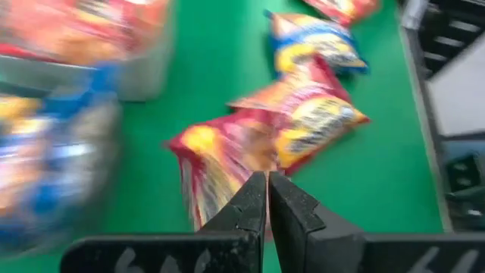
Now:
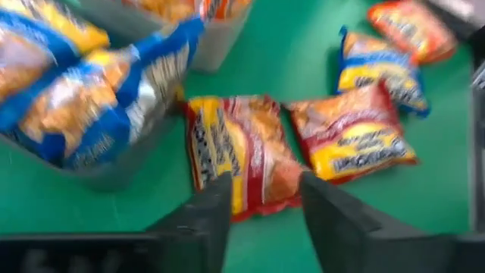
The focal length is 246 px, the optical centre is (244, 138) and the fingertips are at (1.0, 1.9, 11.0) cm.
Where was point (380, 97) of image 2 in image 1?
[318, 70]
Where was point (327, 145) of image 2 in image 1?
[282, 132]
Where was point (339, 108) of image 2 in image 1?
[282, 93]
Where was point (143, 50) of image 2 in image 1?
[63, 111]
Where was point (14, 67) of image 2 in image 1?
out of view
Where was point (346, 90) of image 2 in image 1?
[285, 71]
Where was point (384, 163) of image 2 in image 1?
[339, 130]
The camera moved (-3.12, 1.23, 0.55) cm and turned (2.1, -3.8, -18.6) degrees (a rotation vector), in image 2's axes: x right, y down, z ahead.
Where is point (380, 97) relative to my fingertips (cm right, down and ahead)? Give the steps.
Match in image 1: (318, 70)
Lens distortion: small
With the camera's turn undone = (318, 70) rotated by (-2.1, 3.8, 18.6) degrees = (352, 108)
Parallax in x = 352 - 380 = -28 px
Pixels from centre = 352 - 244 = 108 px
Depth = (focal length * move right - pixels from centre * move ahead) / parallax = (246 * (-3.12) - 108 * 0.55) / (-28) = (-767.52 - 59.4) / (-28) = -826.92 / (-28) = 29.5 cm
Right of the camera ≈ 16.5 cm
Down from the camera ≈ -5.0 cm
Offset = (right, down, depth) - fingertips = (16.5, -5.0, 29.5) - (1.0, 1.9, 11.0) = (15.5, -6.9, 18.5) cm
Is that point where the fingertips would close? no
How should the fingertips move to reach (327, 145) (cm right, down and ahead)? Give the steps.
Match in image 1: (282, 132)
Lens distortion: small
With the camera's turn undone = (282, 132) rotated by (-2.1, 3.8, 18.6) degrees = (297, 156)
Parallax in x = 297 - 327 = -30 px
Pixels from centre = 297 - 244 = 53 px
Depth = (focal length * move right - pixels from centre * move ahead) / parallax = (246 * (-3.12) - 53 * 0.55) / (-30) = (-767.52 - 29.15) / (-30) = -796.67 / (-30) = 26.6 cm
Right of the camera = (x - centre x) * depth / focal length = (327 - 244) * 26.6 / 246 = 9.0 cm
Down from the camera = (y - centre y) * depth / focal length = (145 - 138) * 26.6 / 246 = 0.8 cm
Offset = (right, down, depth) - fingertips = (9.0, 0.8, 26.6) - (1.0, 1.9, 11.0) = (8.0, -1.1, 15.6) cm
Is that point where the fingertips would close? no
